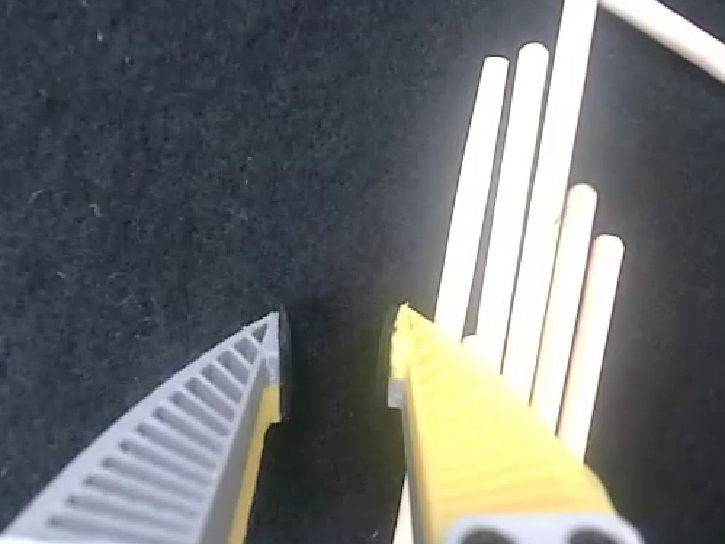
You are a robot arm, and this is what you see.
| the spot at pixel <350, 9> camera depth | 0.122m |
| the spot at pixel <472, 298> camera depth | 0.127m |
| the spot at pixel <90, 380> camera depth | 0.121m |
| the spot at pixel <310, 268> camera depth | 0.124m |
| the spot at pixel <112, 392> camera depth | 0.122m |
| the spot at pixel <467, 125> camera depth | 0.125m |
